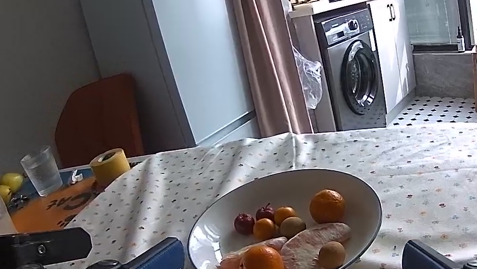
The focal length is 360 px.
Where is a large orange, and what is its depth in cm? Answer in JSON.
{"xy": [328, 204], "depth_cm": 37.9}
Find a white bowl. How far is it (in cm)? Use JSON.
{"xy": [213, 238], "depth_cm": 39.2}
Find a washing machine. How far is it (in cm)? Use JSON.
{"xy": [346, 38], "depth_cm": 187.8}
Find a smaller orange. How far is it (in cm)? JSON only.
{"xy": [263, 230], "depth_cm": 38.7}
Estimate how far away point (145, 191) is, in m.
0.56
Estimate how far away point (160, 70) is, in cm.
111.7
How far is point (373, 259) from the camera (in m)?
0.33
